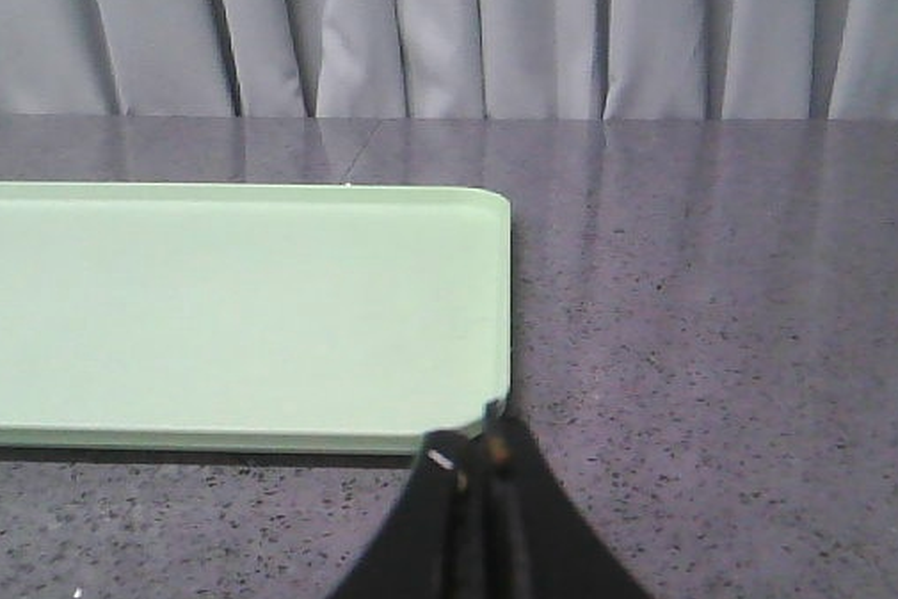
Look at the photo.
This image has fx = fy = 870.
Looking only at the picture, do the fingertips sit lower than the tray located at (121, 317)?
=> yes
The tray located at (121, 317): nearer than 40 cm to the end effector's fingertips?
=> yes
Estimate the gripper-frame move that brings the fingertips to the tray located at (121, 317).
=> left 15.4 cm; down 9.0 cm; forward 25.1 cm
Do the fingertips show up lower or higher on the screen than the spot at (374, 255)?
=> lower
